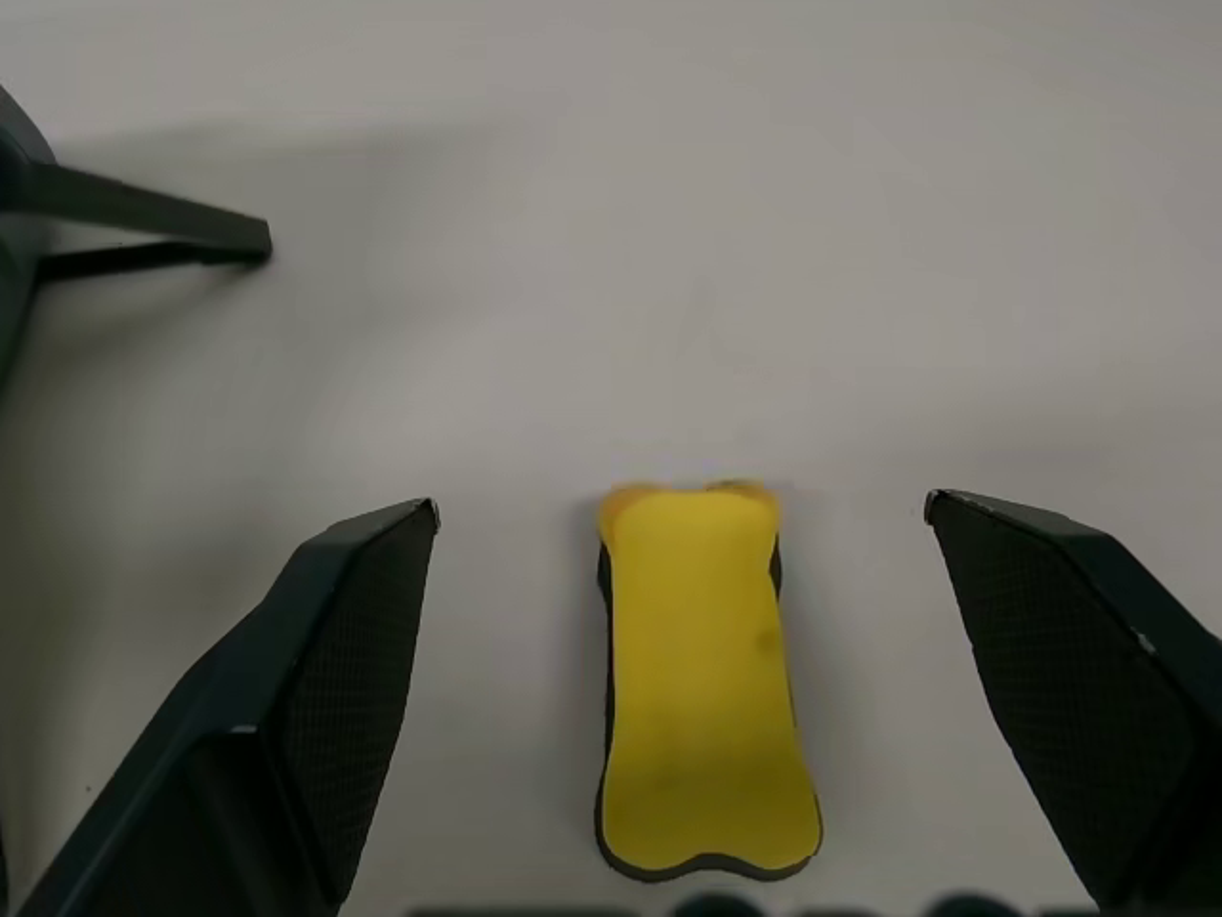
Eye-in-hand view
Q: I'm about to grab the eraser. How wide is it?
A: 3 centimeters.
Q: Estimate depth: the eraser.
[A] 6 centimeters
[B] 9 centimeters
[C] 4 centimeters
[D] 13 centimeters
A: D
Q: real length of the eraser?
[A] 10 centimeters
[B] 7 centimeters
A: B
